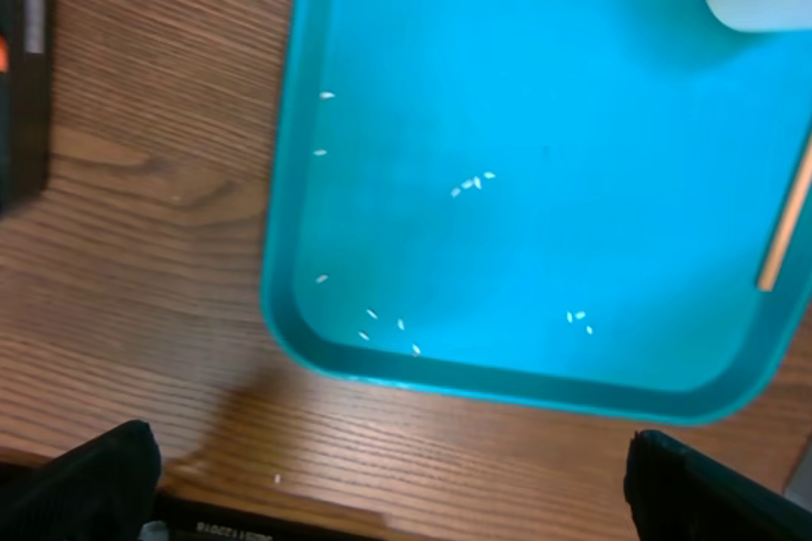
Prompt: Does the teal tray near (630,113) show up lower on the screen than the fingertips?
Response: No.

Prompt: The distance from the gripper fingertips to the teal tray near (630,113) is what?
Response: Estimated at 9.1 in.

